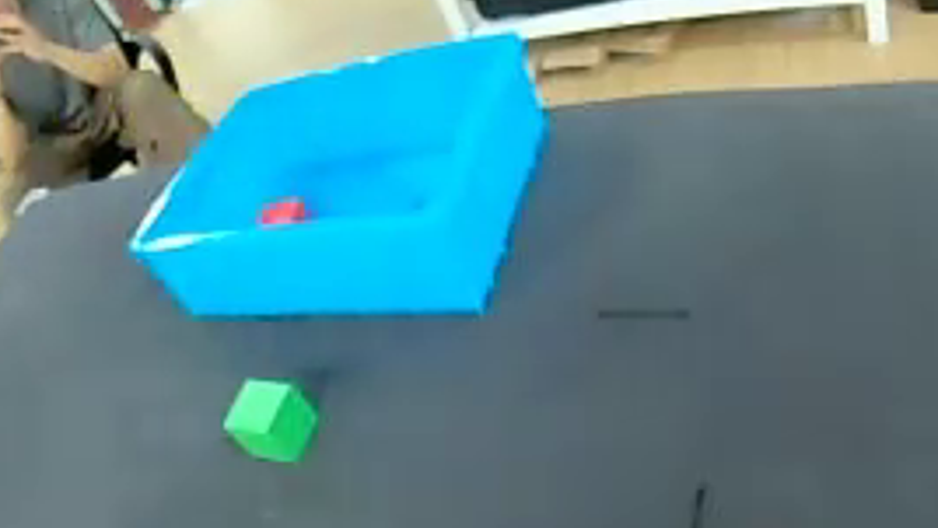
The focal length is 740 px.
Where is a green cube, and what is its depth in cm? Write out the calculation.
Pixel: (271, 421)
Edges: (233, 407), (313, 434)
Apparent span = sqrt((313 - 233)**2 + (434 - 407)**2) = 84 px
Physical span ~ 4.3 cm
Distance = focal length * physical span / apparent span = 740 * 4.3 / 84 = 37.9 cm
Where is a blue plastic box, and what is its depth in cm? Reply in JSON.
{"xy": [411, 148], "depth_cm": 50.7}
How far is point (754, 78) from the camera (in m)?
1.582
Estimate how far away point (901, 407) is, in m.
0.262
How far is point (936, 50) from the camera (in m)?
1.413
